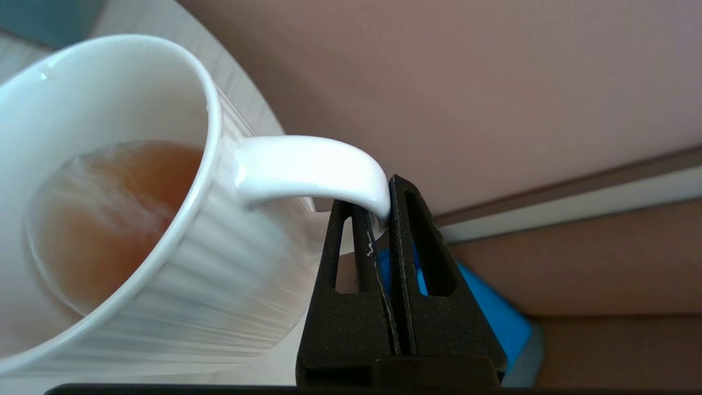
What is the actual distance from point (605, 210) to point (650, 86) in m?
0.151

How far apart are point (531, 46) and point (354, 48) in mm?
145

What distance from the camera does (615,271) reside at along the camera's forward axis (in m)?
0.408

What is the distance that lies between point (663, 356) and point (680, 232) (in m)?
0.252

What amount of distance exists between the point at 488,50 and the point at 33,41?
0.318 metres

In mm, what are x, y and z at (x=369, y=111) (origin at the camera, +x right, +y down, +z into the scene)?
(20, -96, 388)

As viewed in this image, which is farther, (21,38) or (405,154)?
(405,154)

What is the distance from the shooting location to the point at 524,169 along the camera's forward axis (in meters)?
0.404

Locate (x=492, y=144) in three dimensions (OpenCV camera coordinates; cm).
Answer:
(15.1, -5.9, 38.0)

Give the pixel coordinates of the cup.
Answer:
[165,307]

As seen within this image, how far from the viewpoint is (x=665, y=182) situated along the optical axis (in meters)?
0.333

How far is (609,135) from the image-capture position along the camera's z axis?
32.6 cm

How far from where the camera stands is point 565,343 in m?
0.609

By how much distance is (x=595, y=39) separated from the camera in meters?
0.250

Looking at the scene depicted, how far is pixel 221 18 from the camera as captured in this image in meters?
0.322

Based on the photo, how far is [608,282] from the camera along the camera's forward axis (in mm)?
428

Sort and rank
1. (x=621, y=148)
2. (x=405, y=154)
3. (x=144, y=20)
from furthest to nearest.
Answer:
1. (x=405, y=154)
2. (x=621, y=148)
3. (x=144, y=20)

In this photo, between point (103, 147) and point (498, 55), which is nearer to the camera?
point (103, 147)
